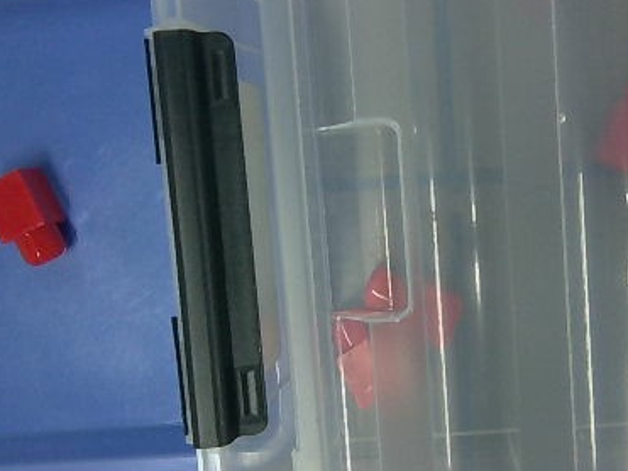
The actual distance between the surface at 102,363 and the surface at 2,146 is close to 150 mm.
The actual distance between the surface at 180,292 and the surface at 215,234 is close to 28 mm.
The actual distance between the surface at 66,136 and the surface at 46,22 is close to 70 mm.
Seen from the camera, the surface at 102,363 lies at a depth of 517 mm.
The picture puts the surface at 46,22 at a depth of 496 mm.
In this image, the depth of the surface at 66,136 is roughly 503 mm.
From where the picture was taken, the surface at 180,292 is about 330 mm away.
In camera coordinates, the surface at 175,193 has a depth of 325 mm.
